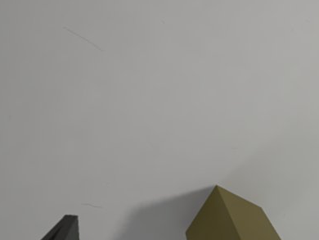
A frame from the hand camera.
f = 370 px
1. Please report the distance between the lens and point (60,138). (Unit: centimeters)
It's about 28.1 centimeters away.
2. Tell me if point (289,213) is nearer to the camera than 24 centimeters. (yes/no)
No
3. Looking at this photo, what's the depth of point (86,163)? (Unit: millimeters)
Somewhere near 288 millimeters.
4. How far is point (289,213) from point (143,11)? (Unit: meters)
My estimate is 0.210 meters.
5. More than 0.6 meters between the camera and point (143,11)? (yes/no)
No
